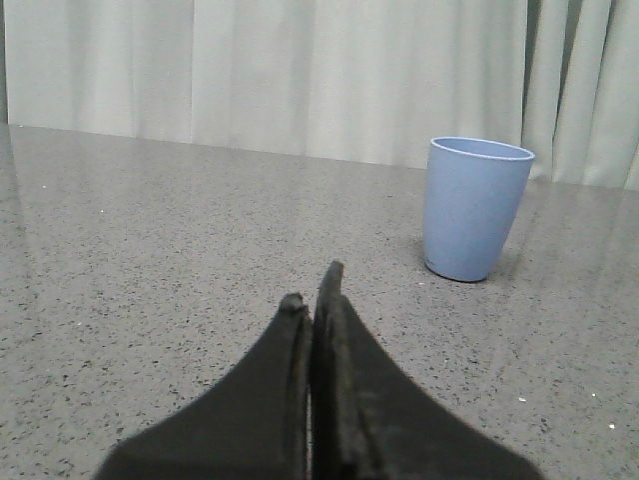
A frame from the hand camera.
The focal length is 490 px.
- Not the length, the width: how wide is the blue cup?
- A gripper closing on the blue cup needs an opening of about 6.9cm.
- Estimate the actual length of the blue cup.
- The estimated length of the blue cup is 12.1cm.
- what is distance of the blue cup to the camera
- The blue cup is at a depth of 36.5cm.
